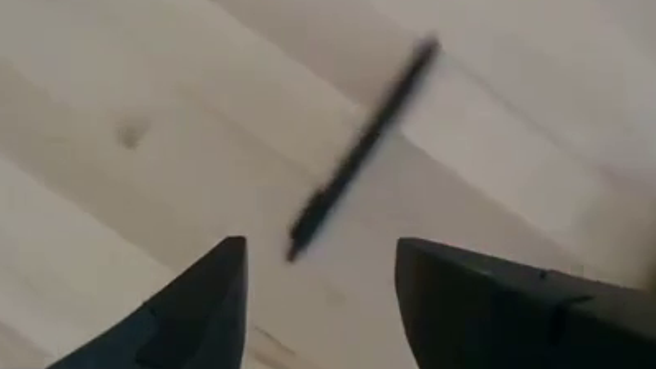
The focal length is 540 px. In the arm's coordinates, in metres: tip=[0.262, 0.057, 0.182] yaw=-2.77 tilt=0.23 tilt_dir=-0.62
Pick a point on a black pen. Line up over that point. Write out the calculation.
Black pen: at (364, 150)
Spot straight below the gripper: (346, 139)
Gap right in the image ≈ 0.011 m
Gap up in the image ≈ -0.005 m
Image right, in the arm's axes = (cos(yaw), sin(yaw)) = (cos(-2.77), sin(-2.77)) = (-0.932, -0.363)
Image up, in the arm's axes = (-sin(yaw), cos(yaw)) = (0.363, -0.932)
Move = gap right × image right + gap up × image up = 0.011 × (-0.932, -0.363) + (-0.005) × (0.363, -0.932) = (-0.012, 0.001) m
Goal = tip + move = (0.262, 0.057) + (-0.012, 0.001) = (0.250, 0.058) m
Length of the move = √((-0.012)² + 0.001²) = 0.012 m
Lined up before the move (within 0.02 m)? 0.012 < 0.02, so yes
